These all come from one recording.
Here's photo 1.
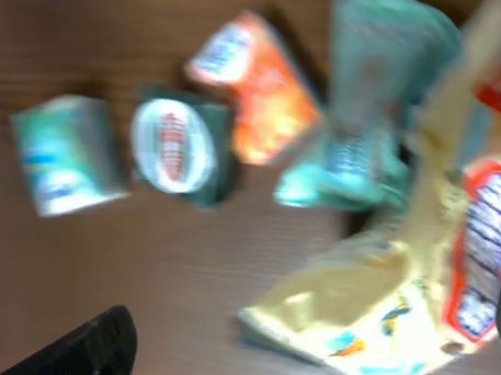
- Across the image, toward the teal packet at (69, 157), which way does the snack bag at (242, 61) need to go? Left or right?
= left
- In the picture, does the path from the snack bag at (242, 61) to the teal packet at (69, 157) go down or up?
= down
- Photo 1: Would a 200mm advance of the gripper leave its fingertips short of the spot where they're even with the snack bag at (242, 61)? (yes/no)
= no
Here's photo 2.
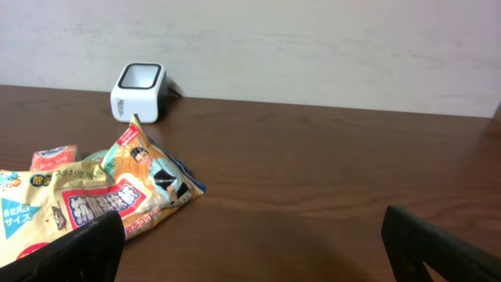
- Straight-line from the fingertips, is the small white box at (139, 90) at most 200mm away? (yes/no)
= no
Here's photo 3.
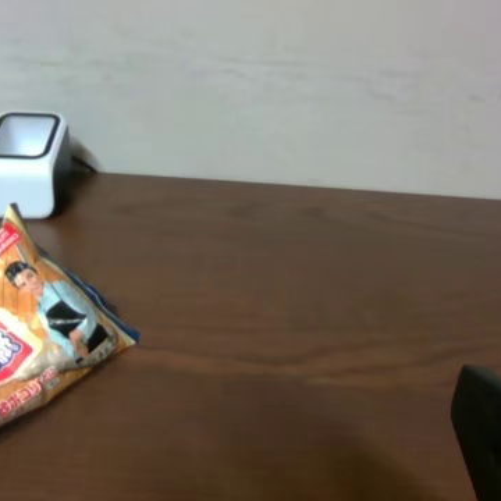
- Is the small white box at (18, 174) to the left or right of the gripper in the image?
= left
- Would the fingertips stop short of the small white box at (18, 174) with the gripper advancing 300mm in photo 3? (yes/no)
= yes
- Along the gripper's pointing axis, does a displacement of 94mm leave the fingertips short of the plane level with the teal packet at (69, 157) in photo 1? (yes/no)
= yes
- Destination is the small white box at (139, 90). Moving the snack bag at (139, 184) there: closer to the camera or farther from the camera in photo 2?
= farther
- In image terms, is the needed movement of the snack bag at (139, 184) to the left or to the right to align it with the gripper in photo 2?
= right
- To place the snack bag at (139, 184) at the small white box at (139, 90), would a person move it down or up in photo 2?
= up
